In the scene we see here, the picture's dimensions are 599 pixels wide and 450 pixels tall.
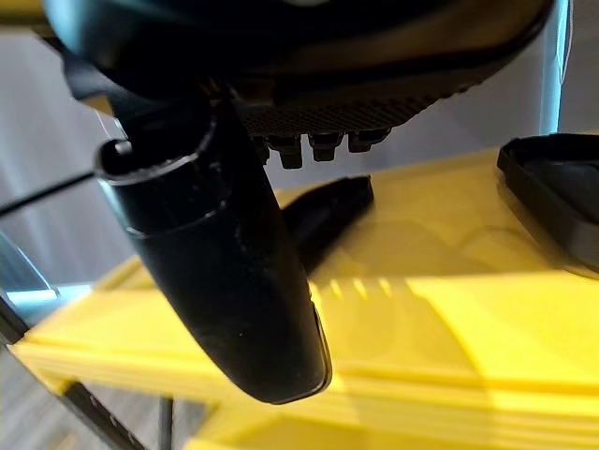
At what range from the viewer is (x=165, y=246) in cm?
6.3

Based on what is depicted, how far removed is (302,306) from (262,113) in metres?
0.052

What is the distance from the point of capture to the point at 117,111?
0.057 meters

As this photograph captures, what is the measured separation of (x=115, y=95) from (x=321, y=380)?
0.314 ft

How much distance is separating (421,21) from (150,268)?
0.074 m

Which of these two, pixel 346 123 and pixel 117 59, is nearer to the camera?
pixel 117 59

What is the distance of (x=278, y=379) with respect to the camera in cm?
8.5

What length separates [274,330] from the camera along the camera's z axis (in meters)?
0.078

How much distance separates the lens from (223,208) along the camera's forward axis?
0.199 feet

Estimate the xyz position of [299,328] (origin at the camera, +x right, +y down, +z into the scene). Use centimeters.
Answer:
(0.1, 2.8, 8.1)

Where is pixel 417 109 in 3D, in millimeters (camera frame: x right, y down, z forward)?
(28, -28, 64)

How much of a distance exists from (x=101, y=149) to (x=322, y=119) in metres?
0.051

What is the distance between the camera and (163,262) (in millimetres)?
65

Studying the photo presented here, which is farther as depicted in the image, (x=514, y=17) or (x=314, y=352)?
(x=314, y=352)

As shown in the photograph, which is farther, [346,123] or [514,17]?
[346,123]

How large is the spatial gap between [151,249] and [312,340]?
5.2cm

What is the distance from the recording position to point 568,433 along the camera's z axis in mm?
143

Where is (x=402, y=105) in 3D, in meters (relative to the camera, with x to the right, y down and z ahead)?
(0.024, -0.028, 0.063)

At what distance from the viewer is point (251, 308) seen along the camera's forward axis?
0.074 metres

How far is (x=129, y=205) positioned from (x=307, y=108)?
0.142 ft

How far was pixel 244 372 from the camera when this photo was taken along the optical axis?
82 millimetres
